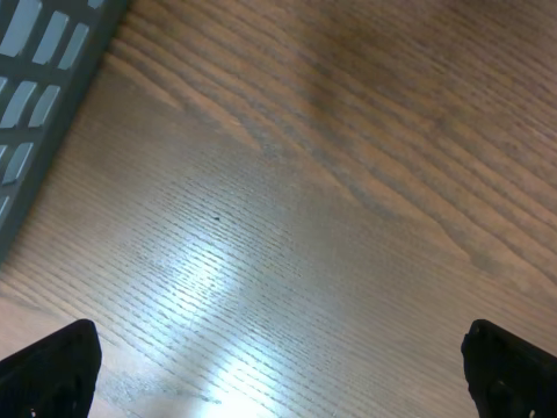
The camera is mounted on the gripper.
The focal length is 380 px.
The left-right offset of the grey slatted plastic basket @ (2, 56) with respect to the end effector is 0.113m left.
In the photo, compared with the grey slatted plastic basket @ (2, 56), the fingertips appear lower.
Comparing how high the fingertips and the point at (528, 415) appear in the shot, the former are higher.
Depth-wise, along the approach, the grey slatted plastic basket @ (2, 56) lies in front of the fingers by 0.095m.
